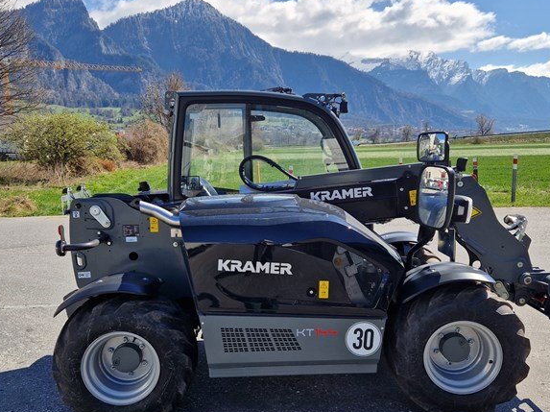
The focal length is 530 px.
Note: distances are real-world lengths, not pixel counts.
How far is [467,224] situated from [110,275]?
2.91m

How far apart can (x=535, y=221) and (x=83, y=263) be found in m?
10.6

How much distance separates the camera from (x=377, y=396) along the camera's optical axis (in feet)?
12.4

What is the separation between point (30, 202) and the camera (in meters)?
15.3

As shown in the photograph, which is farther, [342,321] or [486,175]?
[486,175]

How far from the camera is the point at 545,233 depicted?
10255 millimetres

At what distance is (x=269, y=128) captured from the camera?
15.8 feet

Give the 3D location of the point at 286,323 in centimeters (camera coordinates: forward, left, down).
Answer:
(335, -7, 75)

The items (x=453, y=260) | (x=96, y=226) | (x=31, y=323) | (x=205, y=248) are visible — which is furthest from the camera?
(x=31, y=323)

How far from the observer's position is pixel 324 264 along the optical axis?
336cm

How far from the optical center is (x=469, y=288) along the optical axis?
11.6 ft

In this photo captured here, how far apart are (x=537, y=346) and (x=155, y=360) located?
11.3 feet

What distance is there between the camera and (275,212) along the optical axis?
3.50m

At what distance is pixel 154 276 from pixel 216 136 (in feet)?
4.95

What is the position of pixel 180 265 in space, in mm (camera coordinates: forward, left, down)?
(3886, 700, 444)

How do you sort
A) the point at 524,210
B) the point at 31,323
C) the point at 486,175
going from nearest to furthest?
the point at 31,323
the point at 524,210
the point at 486,175

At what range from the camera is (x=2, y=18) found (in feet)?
92.2

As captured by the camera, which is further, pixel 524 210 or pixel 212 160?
pixel 524 210

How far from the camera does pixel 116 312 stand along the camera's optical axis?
133 inches

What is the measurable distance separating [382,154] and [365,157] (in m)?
10.4

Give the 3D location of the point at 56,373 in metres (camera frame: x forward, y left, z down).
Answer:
(3.34, 1.42, 1.09)

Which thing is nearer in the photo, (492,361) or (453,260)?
(492,361)

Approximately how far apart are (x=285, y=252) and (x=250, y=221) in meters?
0.30
